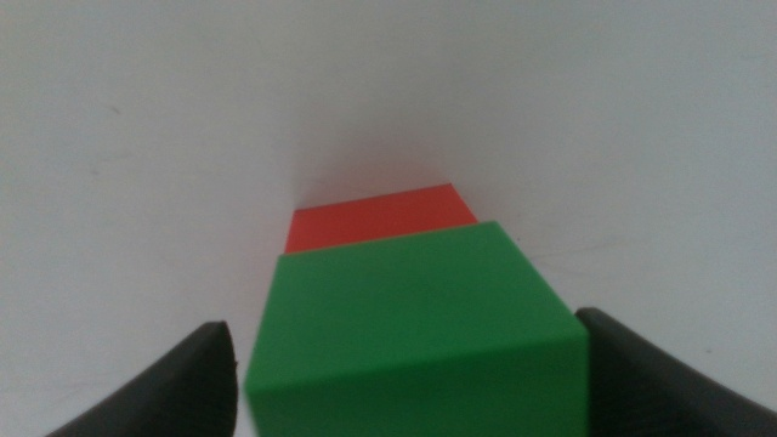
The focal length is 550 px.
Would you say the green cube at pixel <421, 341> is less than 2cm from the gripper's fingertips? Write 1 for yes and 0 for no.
0
